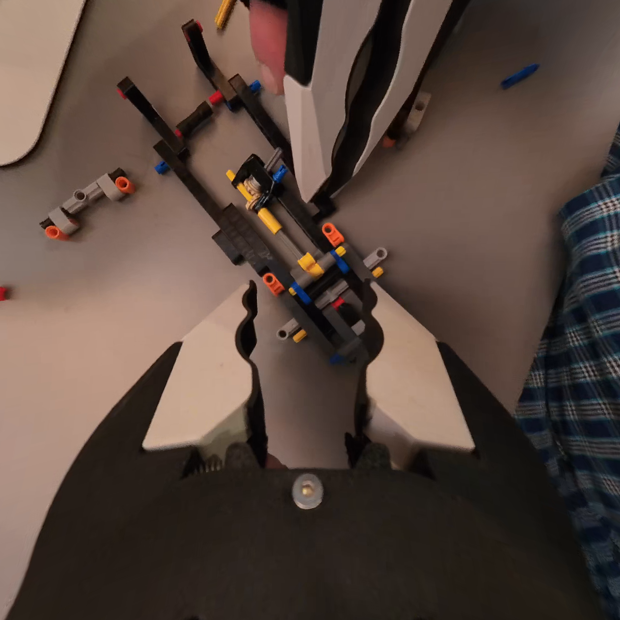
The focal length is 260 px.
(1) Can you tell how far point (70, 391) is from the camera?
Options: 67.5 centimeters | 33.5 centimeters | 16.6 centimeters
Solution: 16.6 centimeters
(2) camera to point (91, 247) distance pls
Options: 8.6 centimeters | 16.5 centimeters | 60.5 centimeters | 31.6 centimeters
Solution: 16.5 centimeters
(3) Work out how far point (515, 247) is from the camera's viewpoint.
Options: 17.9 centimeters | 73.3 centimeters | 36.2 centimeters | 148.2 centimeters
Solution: 17.9 centimeters
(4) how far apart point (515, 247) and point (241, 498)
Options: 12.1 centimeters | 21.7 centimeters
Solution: 21.7 centimeters
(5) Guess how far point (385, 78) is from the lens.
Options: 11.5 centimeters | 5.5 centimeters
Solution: 11.5 centimeters
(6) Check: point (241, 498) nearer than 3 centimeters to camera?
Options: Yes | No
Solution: No
